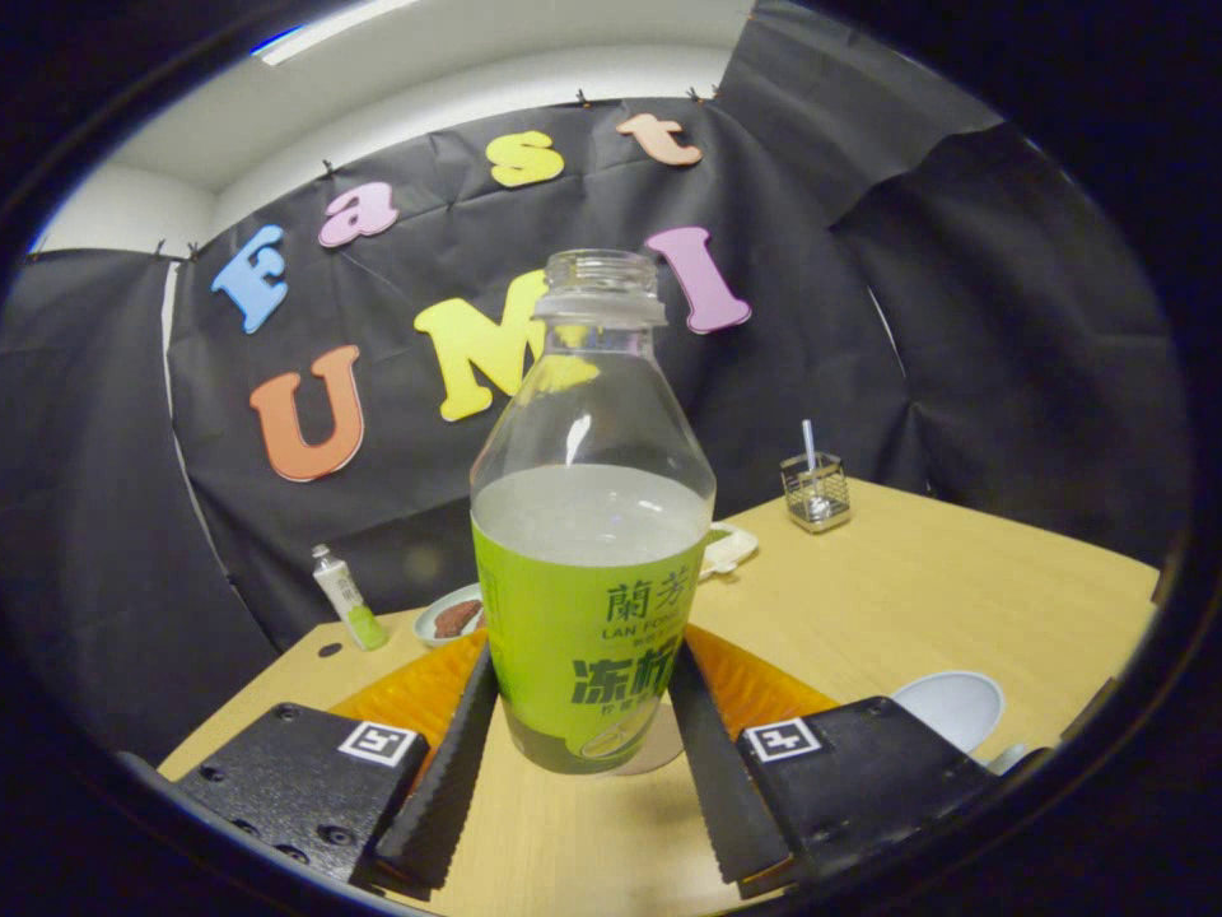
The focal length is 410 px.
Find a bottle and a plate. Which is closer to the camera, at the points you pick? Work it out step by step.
Bottle: at (589, 482), depth ≈ 8.6 cm
Plate: at (465, 594), depth ≈ 64.7 cm
Compare the depths: 8.6 < 64.7
Closer to the camera: bottle
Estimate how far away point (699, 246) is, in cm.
77.6
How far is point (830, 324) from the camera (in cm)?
78.0
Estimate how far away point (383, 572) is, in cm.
75.7
